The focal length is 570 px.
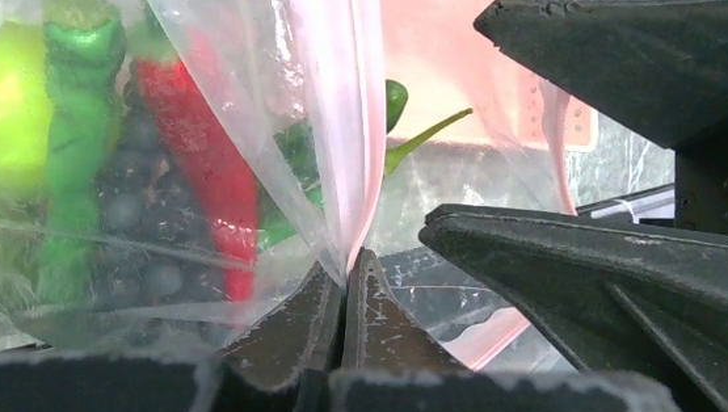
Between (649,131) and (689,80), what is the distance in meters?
0.02

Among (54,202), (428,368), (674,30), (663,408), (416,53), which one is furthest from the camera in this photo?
(416,53)

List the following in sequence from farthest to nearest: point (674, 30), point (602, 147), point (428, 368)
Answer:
point (602, 147)
point (674, 30)
point (428, 368)

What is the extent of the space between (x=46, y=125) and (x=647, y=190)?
0.72 meters

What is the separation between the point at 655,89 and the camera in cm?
14.9

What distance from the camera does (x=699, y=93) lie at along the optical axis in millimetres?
146

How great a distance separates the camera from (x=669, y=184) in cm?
78.4

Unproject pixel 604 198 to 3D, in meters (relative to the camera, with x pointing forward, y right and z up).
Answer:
(0.679, 0.292, 0.009)

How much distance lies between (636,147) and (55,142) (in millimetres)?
691

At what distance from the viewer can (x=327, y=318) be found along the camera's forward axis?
0.10m

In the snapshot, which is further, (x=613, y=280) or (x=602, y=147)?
(x=602, y=147)

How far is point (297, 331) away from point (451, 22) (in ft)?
1.54

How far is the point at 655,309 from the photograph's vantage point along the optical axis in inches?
4.25

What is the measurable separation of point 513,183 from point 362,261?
46.9 cm

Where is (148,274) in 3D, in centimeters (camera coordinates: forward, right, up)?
(27.7, -10.4, -3.3)

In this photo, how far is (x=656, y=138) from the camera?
16.6 cm

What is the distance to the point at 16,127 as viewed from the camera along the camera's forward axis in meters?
0.24

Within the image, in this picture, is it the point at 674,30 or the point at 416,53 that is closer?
the point at 674,30

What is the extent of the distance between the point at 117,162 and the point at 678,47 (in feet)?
0.75

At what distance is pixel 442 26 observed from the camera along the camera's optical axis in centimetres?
50.4

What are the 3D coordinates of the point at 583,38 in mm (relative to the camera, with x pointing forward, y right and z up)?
(140, 56, 42)

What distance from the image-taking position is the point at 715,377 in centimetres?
11.1
